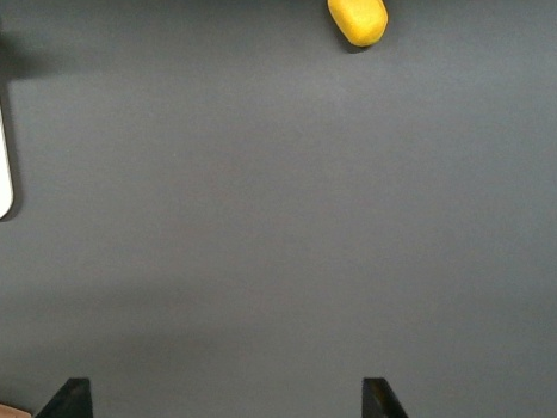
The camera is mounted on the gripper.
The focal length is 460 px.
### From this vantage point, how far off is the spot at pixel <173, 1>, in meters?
0.538 meters.

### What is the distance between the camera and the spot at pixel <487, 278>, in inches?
23.9 inches.

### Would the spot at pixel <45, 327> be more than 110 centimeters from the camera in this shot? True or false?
False.

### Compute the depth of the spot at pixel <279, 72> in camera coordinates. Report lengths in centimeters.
55.6 centimeters.

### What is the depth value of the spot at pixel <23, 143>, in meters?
0.548 meters.

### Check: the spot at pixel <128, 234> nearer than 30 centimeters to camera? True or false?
False.

